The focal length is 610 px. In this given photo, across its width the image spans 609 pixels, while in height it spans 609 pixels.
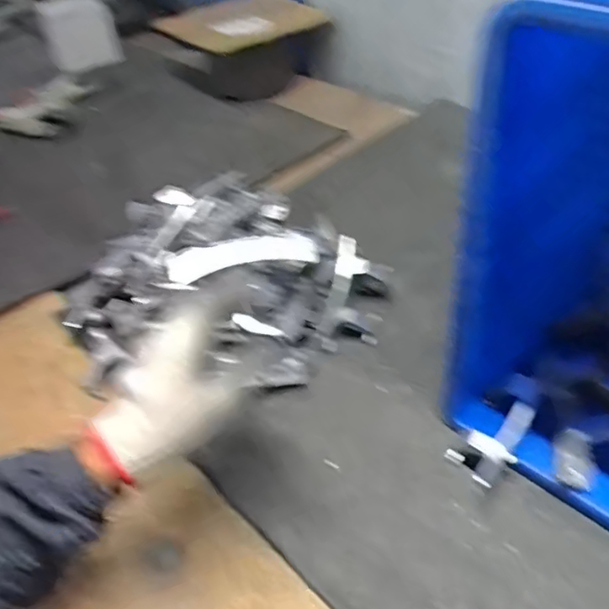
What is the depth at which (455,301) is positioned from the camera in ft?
1.702

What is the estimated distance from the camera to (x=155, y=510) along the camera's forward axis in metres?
0.577

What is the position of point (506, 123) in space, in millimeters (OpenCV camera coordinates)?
(141, -126, 426)

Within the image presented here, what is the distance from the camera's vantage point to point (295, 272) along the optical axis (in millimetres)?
735

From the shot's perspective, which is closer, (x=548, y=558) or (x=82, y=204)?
(x=548, y=558)

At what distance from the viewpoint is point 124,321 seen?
767 millimetres

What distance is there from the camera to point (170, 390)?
0.456m

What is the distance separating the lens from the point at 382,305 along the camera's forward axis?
0.775m

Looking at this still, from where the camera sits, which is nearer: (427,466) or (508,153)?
(508,153)

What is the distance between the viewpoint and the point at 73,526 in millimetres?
444

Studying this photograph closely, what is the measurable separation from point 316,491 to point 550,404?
23.5 cm

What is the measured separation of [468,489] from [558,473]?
8.0cm

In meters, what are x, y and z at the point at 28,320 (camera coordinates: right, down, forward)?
(-0.365, 0.021, 0.809)

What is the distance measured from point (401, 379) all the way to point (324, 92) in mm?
763

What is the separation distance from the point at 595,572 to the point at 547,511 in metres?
0.060

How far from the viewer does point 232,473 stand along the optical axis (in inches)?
23.85

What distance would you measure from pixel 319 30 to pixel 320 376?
0.804m

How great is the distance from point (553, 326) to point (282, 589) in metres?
0.376

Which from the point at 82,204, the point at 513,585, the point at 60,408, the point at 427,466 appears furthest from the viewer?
the point at 82,204

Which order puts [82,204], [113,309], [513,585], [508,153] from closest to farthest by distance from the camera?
1. [508,153]
2. [513,585]
3. [113,309]
4. [82,204]

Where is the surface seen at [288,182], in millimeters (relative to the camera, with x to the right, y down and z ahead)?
(-27, -210, 1052)

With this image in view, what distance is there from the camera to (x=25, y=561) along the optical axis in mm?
445

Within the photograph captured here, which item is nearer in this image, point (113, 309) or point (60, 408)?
point (60, 408)
